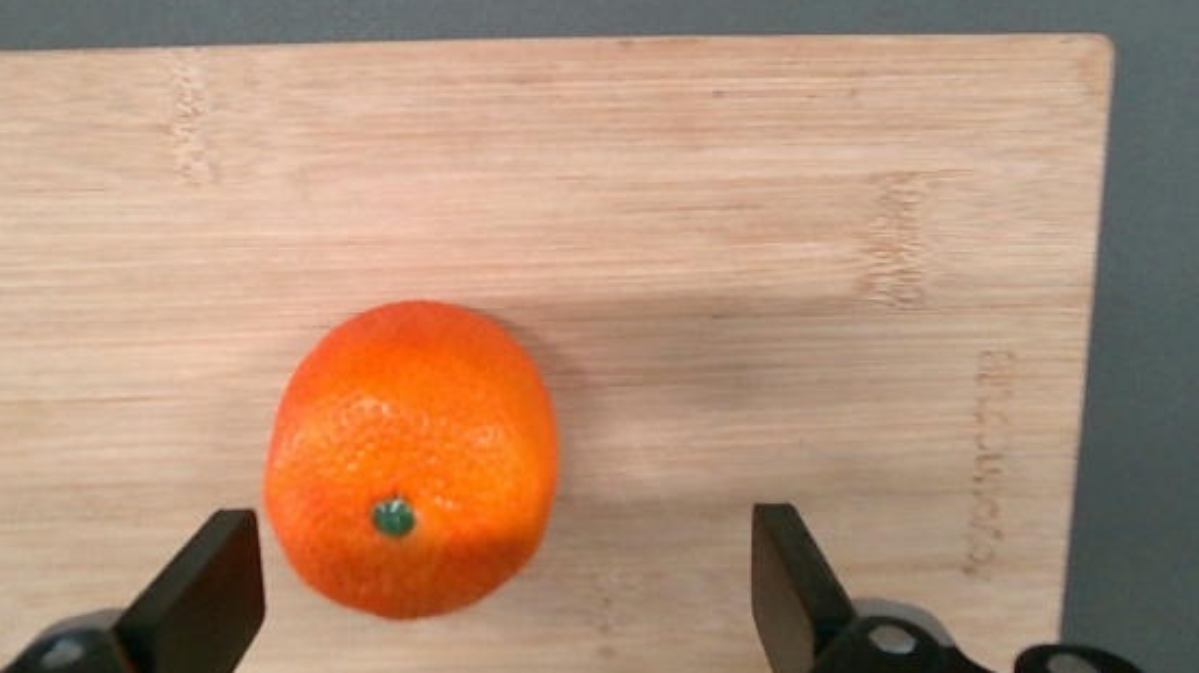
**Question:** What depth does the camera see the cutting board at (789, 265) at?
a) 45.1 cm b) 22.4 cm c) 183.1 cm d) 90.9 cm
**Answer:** b

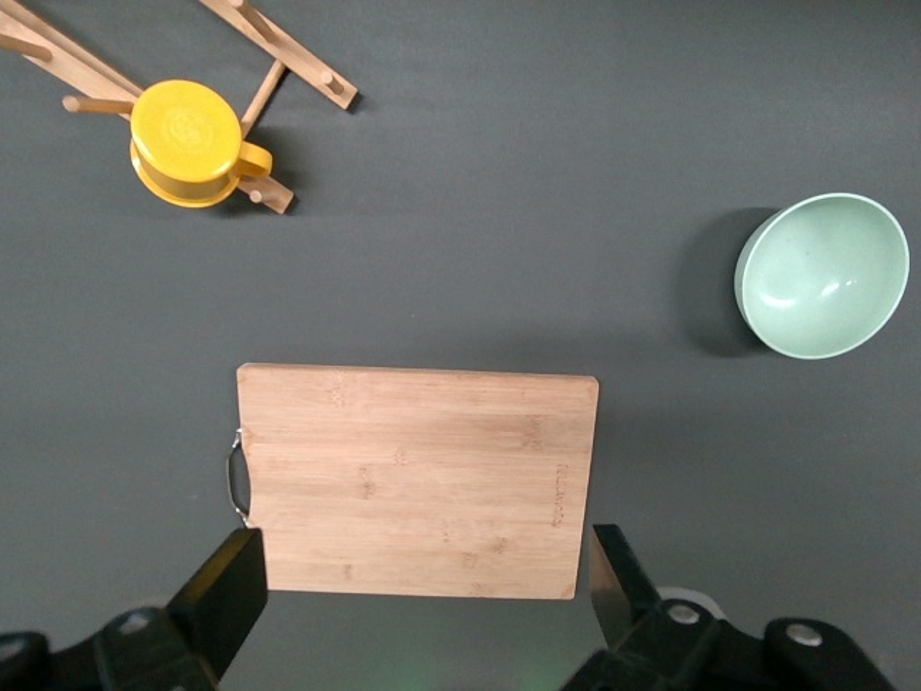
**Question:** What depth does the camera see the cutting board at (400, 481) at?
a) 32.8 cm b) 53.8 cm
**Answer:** b

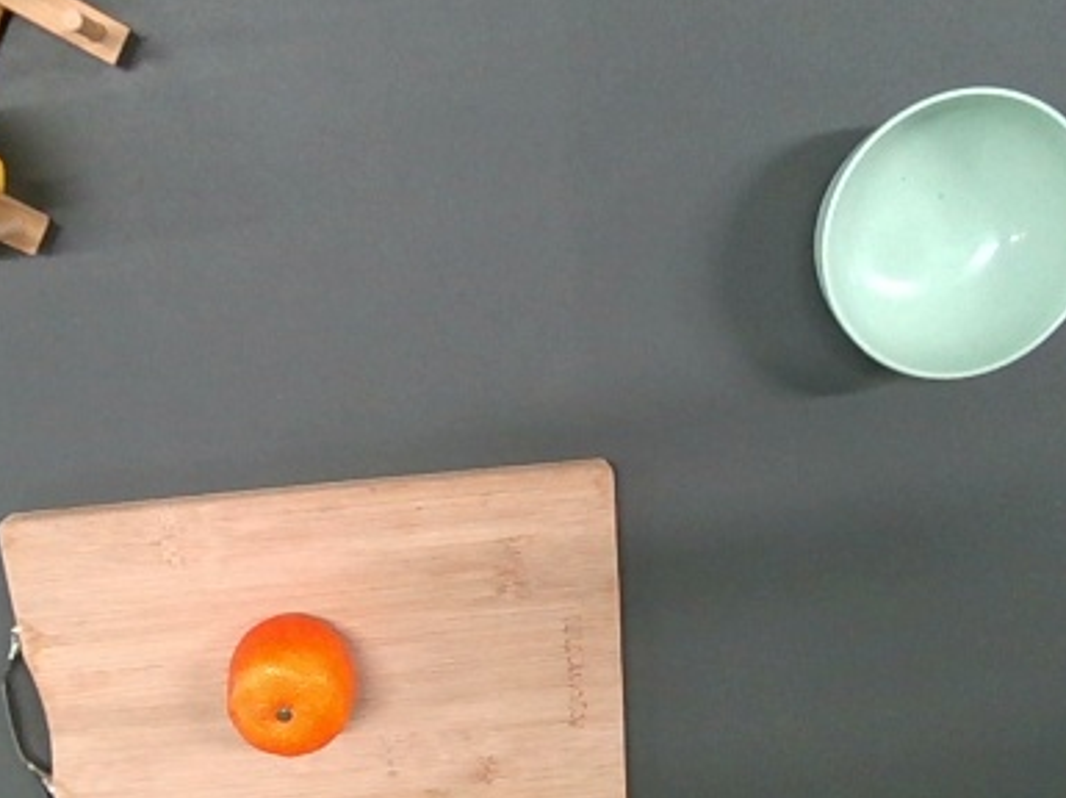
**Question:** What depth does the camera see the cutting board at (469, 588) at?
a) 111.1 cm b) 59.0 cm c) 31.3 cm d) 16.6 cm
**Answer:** b

